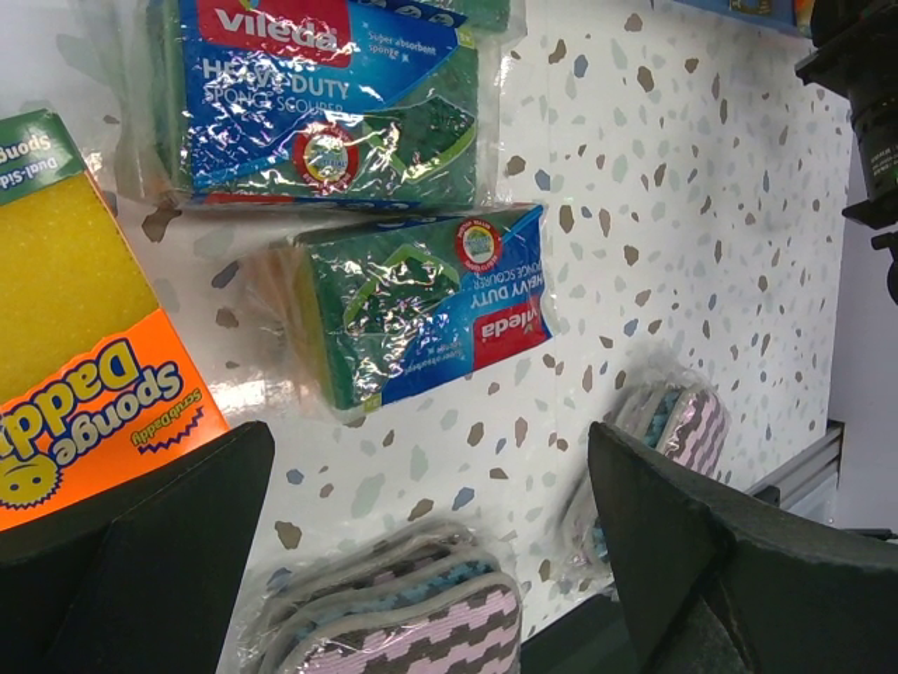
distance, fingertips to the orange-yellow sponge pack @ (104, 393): 10.0 centimeters
